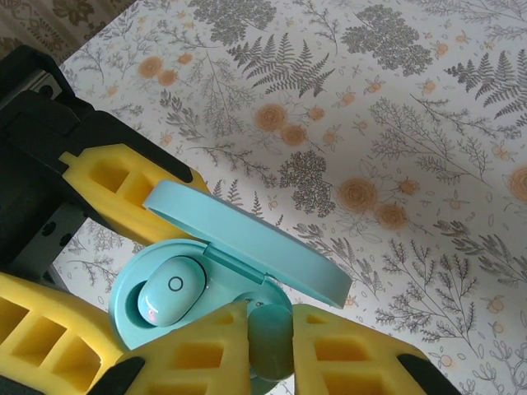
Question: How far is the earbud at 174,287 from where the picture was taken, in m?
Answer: approximately 0.091 metres

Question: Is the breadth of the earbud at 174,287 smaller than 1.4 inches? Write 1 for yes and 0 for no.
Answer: 1

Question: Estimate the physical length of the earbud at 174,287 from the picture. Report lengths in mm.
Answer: approximately 21 millimetres

